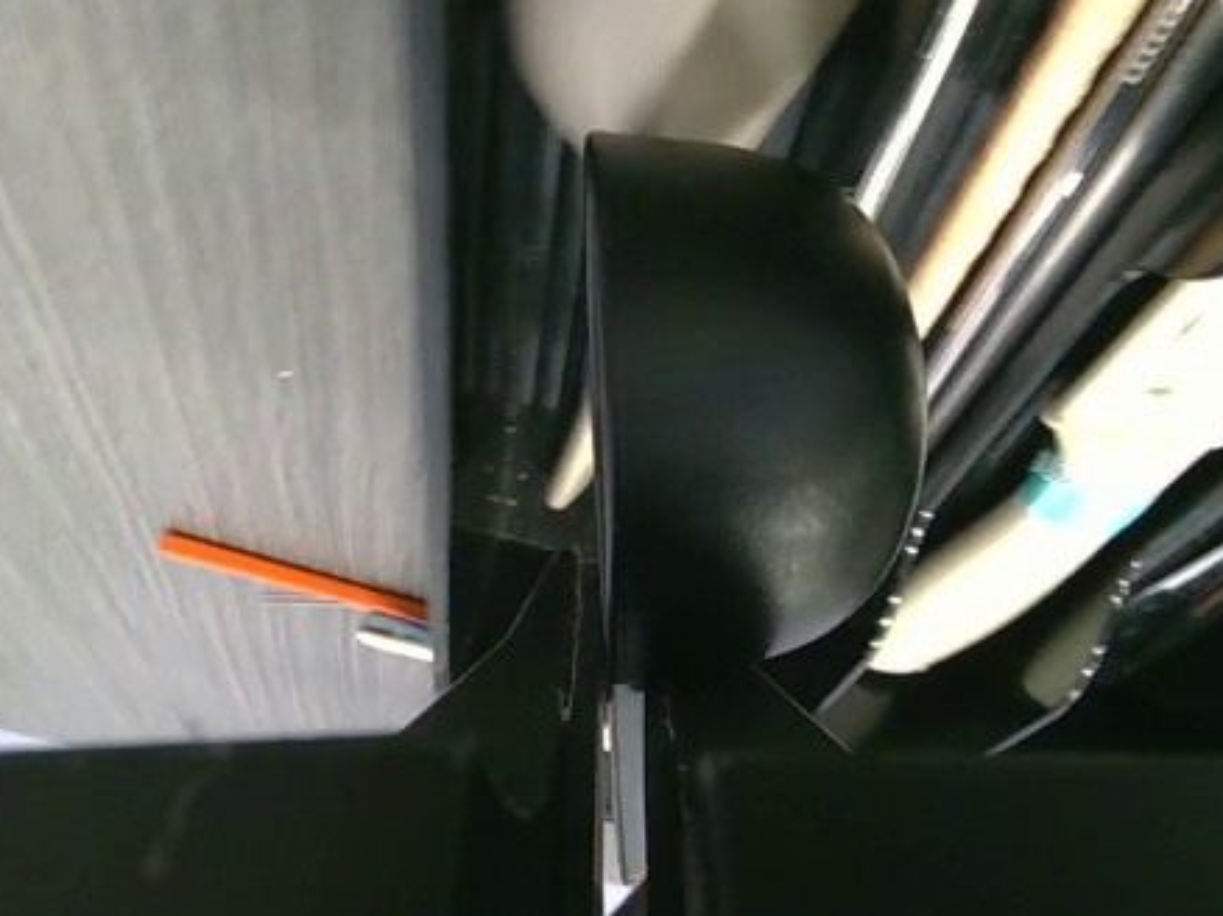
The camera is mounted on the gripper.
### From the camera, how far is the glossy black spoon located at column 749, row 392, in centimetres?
8.8 centimetres.

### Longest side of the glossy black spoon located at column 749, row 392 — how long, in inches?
1.8 inches.

